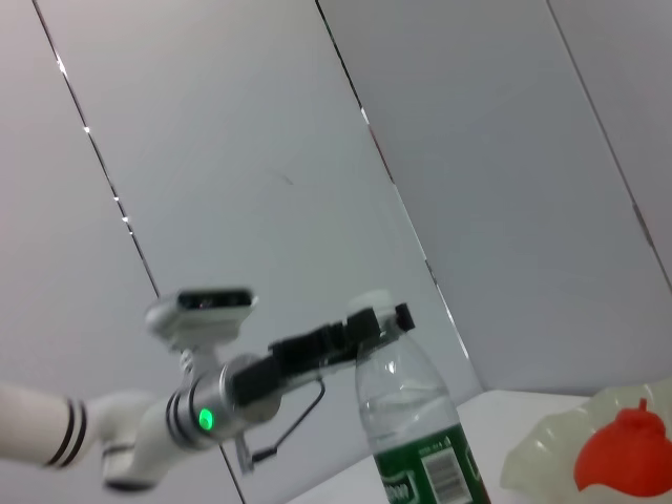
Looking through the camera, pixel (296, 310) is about 0.946 metres away.
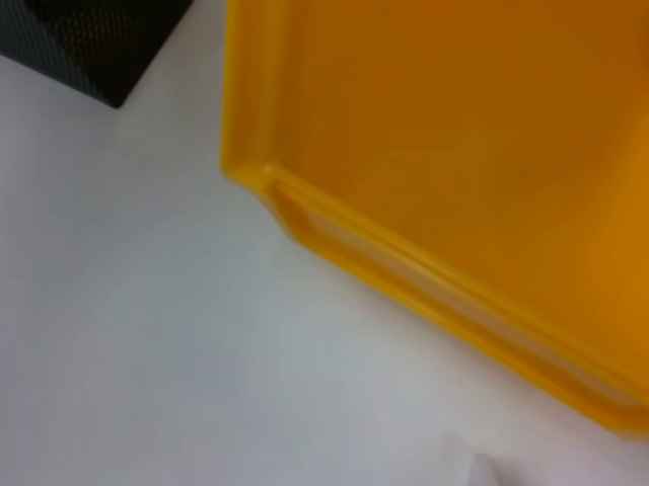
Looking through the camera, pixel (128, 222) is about 0.227 metres away.
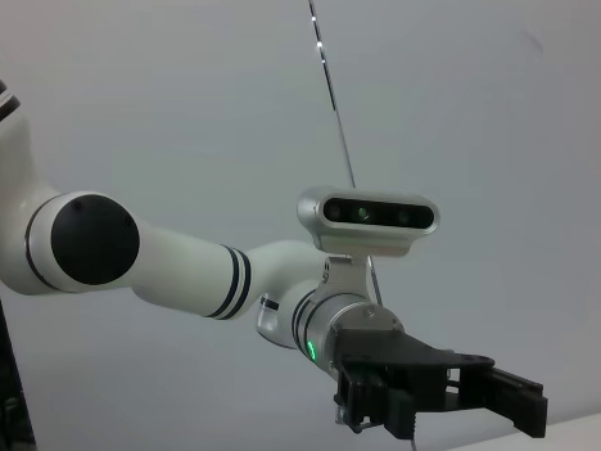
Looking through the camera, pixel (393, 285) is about 0.885 metres away.
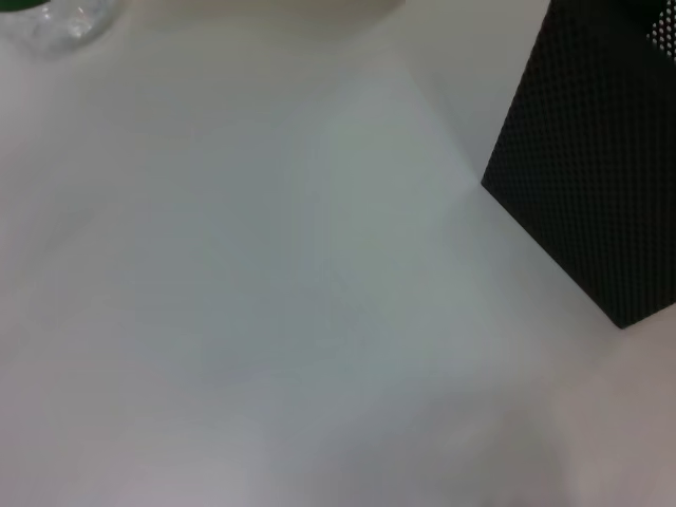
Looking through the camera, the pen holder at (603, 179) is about 0.170 metres away.
